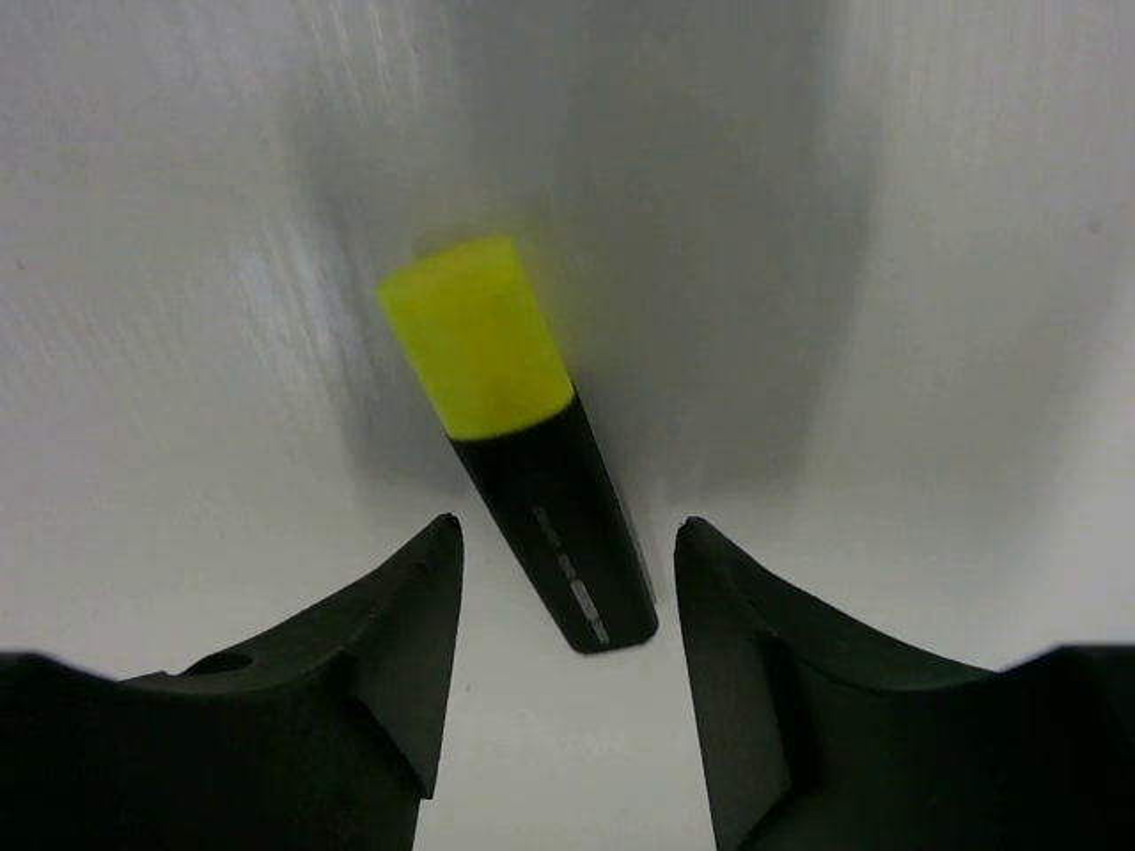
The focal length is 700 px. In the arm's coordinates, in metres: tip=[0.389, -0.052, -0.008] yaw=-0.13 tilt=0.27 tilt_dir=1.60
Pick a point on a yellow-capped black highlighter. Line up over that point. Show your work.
Yellow-capped black highlighter: at (515, 444)
Where the gripper would land: (567, 535)
Error right in the picture ≈ -0.009 m
Error up in the picture ≈ 0.028 m
Picture right, in the arm's axes = (cos(yaw), sin(yaw)) = (cos(-0.13), sin(-0.13)) = (0.992, -0.130)
Picture up, in the arm's axes = (-sin(yaw), cos(yaw)) = (0.130, 0.992)
Move = error right × picture right + error up × picture up = -0.009 × (0.992, -0.130) + 0.028 × (0.130, 0.992) = (-0.005, 0.029) m
New position = tip + move = (0.389, -0.052) + (-0.005, 0.029) = (0.384, -0.023) m
Distance to move = √((-0.005)² + 0.029²) = 0.029 m
Lined up already (within 0.02 m)? 0.029 ≥ 0.02, so no
